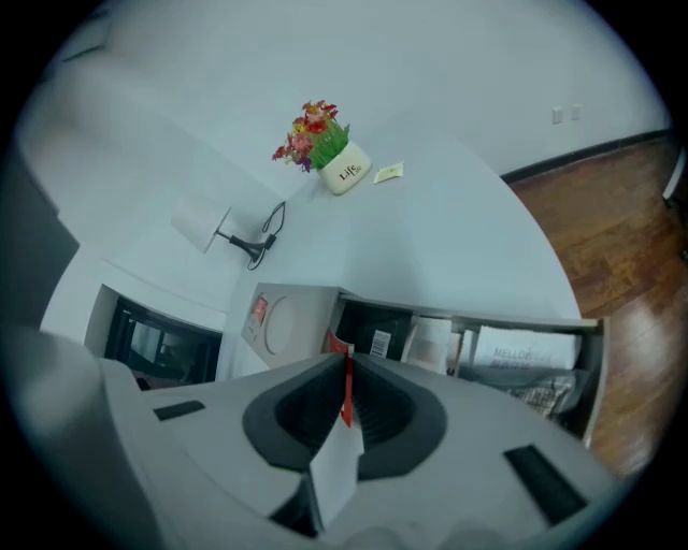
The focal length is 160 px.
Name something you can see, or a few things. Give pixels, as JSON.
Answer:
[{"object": "thin red-and-white packet", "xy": [346, 395]}, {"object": "open bin", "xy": [515, 360]}]

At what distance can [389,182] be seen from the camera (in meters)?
0.274

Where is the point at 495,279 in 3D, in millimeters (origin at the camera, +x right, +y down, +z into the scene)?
(138, 7, 119)

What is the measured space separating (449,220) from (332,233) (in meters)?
0.219

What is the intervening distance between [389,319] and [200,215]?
0.647 meters

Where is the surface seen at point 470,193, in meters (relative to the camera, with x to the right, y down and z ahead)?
(0.156, -0.099, 0.163)

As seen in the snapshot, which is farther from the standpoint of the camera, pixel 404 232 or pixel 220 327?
pixel 220 327

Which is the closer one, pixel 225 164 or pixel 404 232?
pixel 404 232

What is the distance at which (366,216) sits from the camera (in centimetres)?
27.9

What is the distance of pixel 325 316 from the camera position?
0.152 meters

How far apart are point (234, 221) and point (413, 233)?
0.958 meters

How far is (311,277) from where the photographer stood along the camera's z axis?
0.317 meters

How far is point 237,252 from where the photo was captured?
2.707 feet

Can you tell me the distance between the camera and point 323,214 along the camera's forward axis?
39.4 cm

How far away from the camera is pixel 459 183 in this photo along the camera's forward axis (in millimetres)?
178

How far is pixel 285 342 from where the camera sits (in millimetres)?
180

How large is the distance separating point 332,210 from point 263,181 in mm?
496

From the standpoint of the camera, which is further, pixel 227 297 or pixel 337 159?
pixel 227 297
